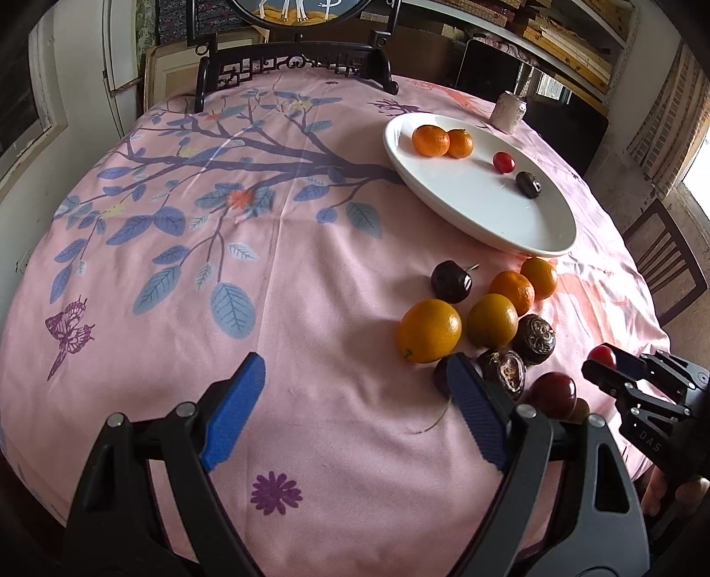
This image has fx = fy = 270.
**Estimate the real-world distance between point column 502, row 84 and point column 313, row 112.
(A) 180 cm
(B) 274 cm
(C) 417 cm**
B

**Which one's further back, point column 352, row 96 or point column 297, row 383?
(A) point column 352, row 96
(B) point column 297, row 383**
A

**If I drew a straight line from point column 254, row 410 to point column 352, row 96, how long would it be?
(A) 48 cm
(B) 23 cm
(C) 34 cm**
A

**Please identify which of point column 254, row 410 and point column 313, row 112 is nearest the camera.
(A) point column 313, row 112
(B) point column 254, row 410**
B

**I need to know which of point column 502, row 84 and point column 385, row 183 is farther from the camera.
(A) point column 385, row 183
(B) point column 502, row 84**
B

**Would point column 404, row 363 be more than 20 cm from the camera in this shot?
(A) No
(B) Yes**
A

